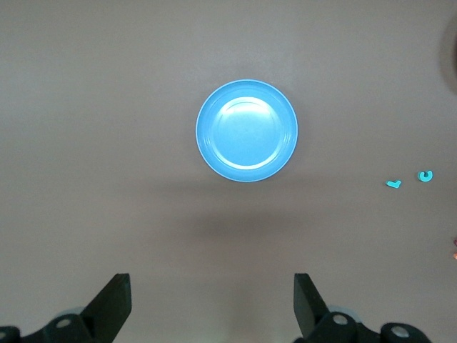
the blue plate located at (x=246, y=130), width
Give it in inches. -> 7.7
Tell me the distance between the camera and the blue plate located at (x=246, y=130). Give it in inches. -> 21.8
